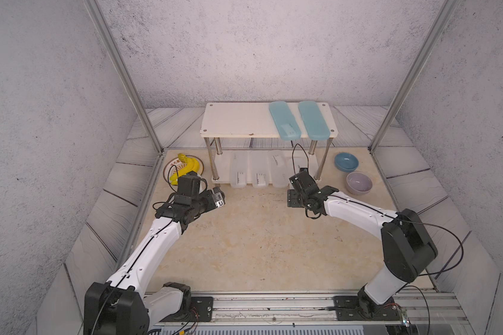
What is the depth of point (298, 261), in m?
0.855
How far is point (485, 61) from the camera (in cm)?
65.9
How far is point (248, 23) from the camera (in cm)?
81.8
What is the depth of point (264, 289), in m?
0.795
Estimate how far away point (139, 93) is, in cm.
101.7
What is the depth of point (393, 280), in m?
0.530
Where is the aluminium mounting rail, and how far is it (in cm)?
(321, 313), 74.4 cm
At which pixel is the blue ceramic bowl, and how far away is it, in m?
(345, 161), 1.148 m
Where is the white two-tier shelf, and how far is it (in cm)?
(245, 147), 127.2 cm
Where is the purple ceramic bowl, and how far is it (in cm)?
(358, 183), 105.1 cm
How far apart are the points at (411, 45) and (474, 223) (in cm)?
67.2
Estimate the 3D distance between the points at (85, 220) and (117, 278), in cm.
41.9
